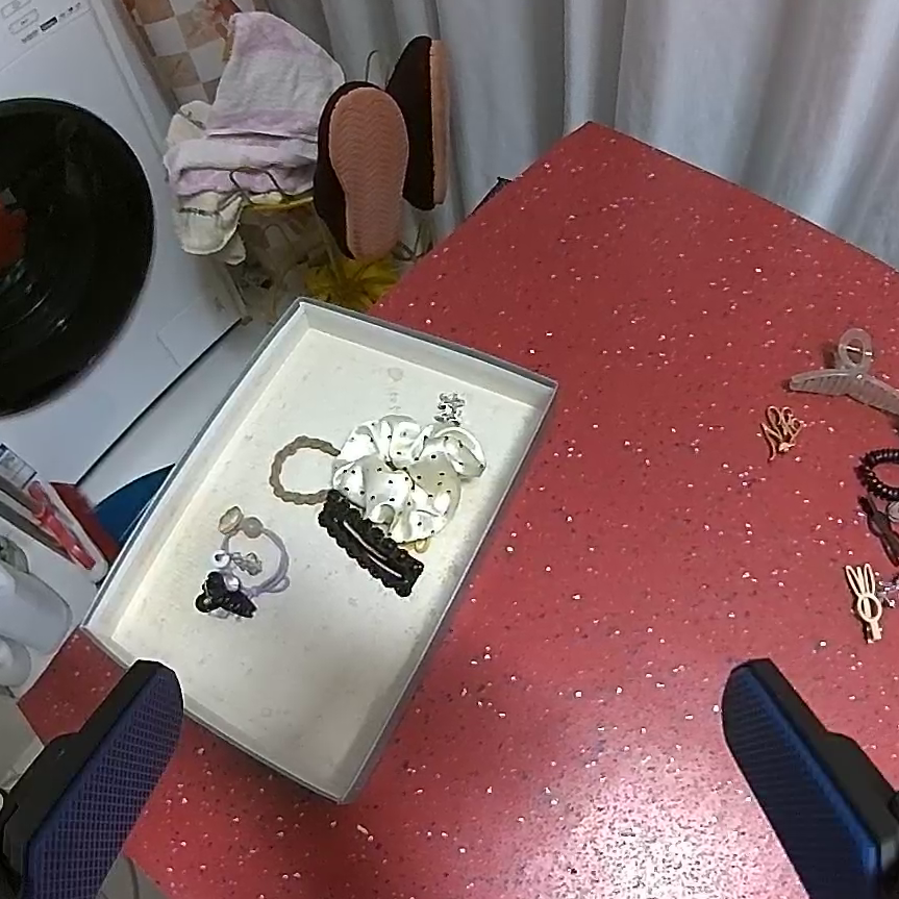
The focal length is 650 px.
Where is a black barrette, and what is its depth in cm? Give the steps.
Pixel: (370, 551)
Endpoints: (323, 501), (413, 586)
Span in pixels = √((413 - 323)² + (586 - 501)²) = 124 px
Real span ≈ 8.0 cm
Distance = focal length · real span / span in pixels = 650 · 8.0 / 124 = 41.9 cm
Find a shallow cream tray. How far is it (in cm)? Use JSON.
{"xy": [226, 639], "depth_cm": 39.0}
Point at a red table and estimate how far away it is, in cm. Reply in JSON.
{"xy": [655, 503], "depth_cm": 40.8}
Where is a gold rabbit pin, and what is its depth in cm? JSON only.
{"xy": [867, 596], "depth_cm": 35.8}
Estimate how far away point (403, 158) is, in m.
0.666
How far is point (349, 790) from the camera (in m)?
0.320
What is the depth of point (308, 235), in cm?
116.1
